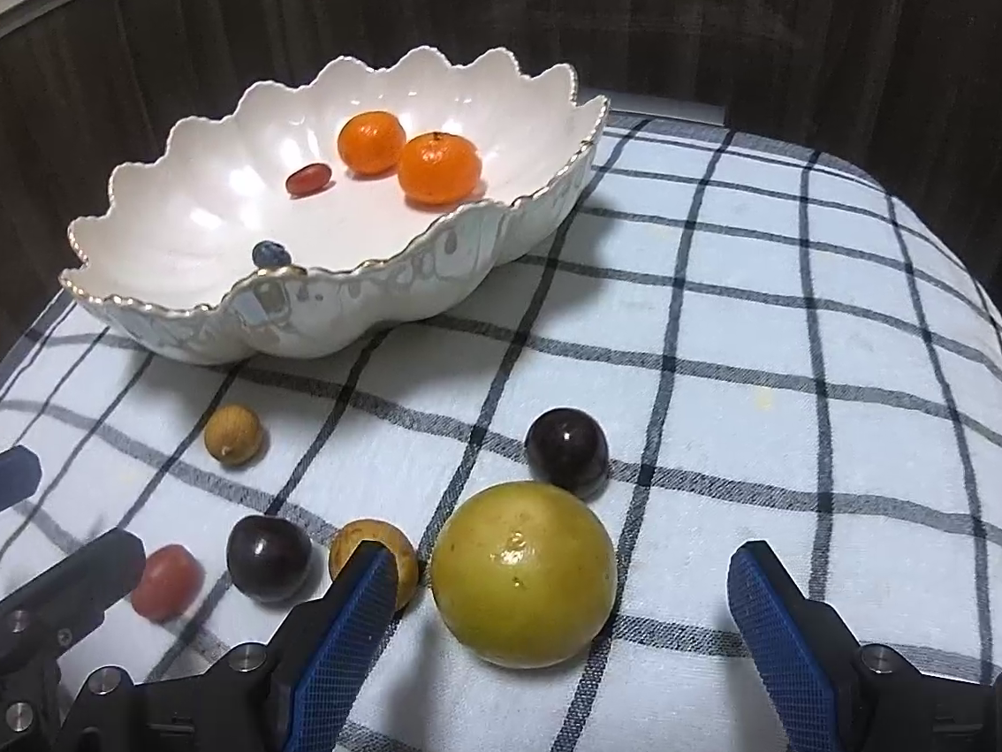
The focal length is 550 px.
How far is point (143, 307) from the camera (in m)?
0.137
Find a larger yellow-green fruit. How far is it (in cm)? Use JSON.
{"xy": [523, 561], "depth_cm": 11.6}
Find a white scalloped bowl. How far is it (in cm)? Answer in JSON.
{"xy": [165, 269], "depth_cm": 23.7}
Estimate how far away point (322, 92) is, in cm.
31.6
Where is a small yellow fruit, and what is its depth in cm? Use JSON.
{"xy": [234, 433], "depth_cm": 17.0}
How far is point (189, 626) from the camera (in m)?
0.136
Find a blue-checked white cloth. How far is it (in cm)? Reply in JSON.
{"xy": [788, 366], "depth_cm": 20.7}
